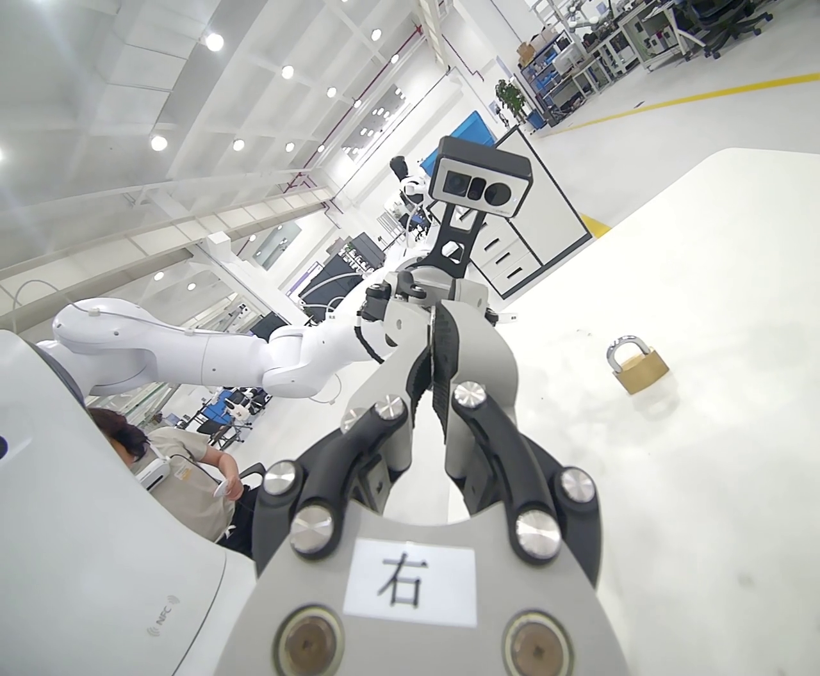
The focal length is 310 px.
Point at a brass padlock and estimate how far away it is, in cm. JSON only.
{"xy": [642, 369], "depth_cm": 28.9}
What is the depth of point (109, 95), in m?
2.50
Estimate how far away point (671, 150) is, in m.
2.24
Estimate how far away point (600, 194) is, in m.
2.66
